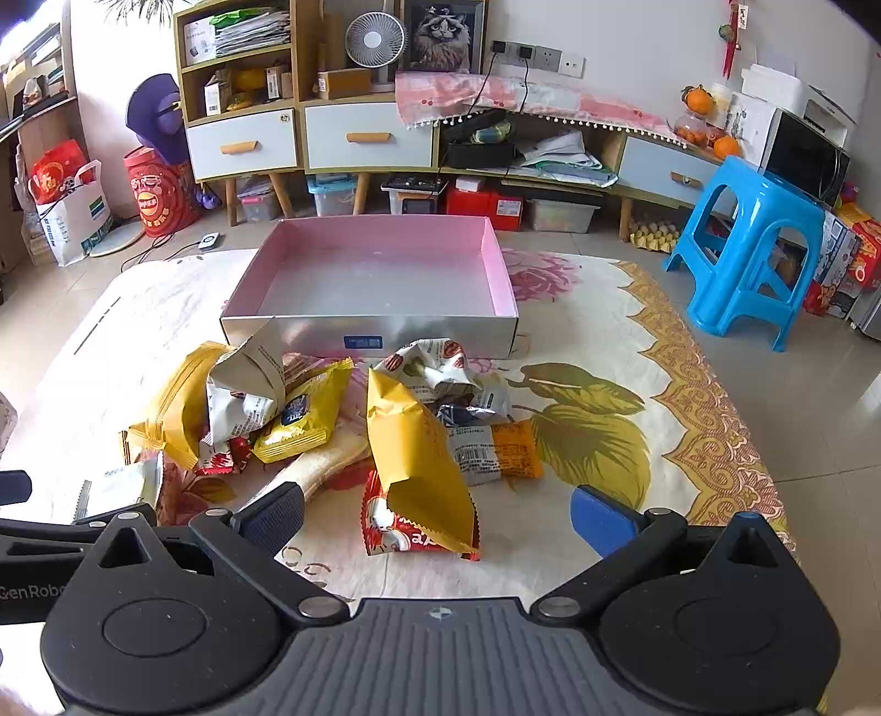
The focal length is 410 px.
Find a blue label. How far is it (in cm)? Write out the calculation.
Position in the image: (353, 341)
Edge pixels: (344, 343), (382, 342)
Span in pixels = sqrt((382 - 344)^2 + (343 - 342)^2) = 38 px
Physical span: about 3.2 cm
Depth = focal length * physical span / span in pixels = 410 * 3.2 / 38 = 34.5 cm
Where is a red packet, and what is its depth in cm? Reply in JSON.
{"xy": [386, 533], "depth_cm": 23.2}
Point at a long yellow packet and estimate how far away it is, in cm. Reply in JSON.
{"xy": [423, 483], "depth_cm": 17.7}
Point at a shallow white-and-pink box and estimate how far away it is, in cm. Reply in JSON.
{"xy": [365, 287], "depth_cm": 42.0}
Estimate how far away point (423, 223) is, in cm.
45.7
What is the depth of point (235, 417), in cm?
25.0
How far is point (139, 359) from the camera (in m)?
0.34
